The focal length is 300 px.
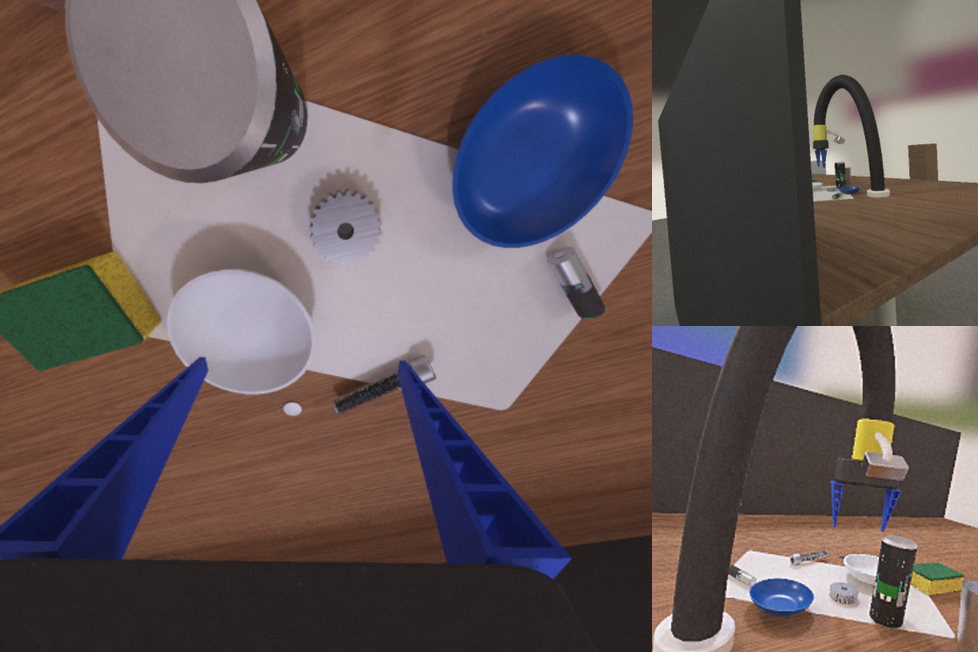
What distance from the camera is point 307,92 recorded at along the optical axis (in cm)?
18.4

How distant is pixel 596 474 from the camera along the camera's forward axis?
0.380 meters

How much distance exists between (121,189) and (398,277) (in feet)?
0.712

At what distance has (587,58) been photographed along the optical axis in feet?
0.507

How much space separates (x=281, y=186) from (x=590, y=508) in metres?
0.582

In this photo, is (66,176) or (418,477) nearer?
(66,176)

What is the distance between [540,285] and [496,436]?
19.0 centimetres

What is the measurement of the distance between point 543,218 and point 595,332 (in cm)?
14.0

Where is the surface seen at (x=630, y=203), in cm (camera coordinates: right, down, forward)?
(22.0, -8.9, 21.4)

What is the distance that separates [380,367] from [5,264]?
0.335 m

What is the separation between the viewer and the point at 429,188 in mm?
209

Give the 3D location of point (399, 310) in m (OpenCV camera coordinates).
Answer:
(0.065, -0.014, 0.259)

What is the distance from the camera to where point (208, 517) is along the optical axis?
448 mm

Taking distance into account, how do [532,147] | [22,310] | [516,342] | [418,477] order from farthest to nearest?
1. [418,477]
2. [516,342]
3. [22,310]
4. [532,147]

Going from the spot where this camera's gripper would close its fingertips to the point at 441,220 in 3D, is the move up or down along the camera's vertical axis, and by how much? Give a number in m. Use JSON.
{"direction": "up", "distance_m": 0.098}

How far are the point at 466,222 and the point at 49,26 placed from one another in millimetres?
274

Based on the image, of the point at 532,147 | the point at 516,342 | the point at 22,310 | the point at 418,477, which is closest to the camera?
the point at 532,147

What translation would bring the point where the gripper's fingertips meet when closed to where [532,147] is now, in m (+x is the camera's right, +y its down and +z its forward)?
(0.146, -0.135, 0.048)

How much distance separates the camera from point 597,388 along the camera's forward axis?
30.5 centimetres

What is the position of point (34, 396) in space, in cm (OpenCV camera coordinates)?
(-31.7, 7.7, 32.2)

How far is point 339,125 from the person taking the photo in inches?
7.51

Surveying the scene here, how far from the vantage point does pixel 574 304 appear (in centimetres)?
24.1

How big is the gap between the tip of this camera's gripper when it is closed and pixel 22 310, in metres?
0.233

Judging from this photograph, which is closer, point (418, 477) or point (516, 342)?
point (516, 342)

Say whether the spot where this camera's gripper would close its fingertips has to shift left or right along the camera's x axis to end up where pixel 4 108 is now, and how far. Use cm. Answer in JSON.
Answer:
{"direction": "left", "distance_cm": 19.6}

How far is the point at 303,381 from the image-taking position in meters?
0.305

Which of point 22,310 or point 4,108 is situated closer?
point 4,108
